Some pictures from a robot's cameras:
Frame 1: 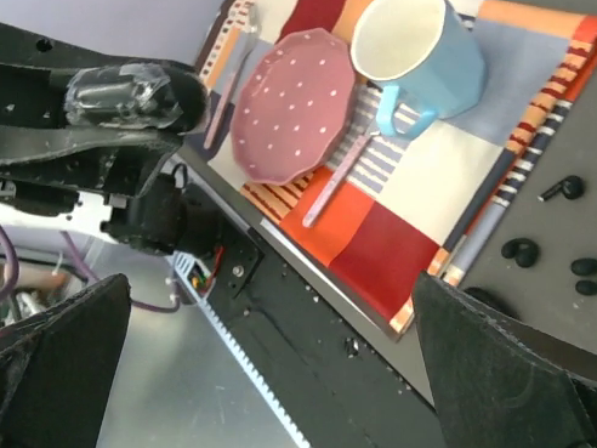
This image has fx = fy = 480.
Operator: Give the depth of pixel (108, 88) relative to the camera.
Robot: approx. 18.7 cm
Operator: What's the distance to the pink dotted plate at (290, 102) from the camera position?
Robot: approx. 58.2 cm
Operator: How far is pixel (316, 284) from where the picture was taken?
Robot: approx. 51.1 cm
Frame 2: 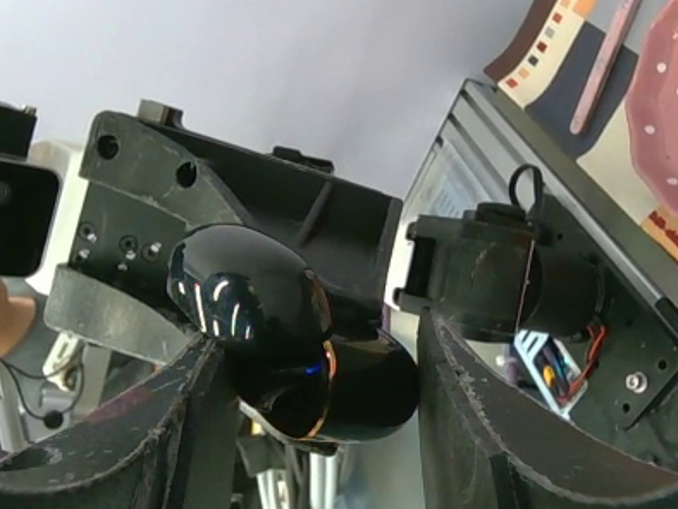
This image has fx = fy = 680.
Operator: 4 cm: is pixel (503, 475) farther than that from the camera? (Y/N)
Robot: Y
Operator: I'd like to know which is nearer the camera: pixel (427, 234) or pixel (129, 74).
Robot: pixel (427, 234)
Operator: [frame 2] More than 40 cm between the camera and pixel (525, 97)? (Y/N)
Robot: Y
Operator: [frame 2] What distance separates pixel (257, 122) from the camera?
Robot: approx. 70.0 cm
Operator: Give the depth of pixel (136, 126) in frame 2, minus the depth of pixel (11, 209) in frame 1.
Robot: -28.8 cm
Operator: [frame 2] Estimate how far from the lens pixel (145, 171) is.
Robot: approx. 20.1 cm
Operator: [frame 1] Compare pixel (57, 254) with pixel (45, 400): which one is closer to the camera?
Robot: pixel (45, 400)
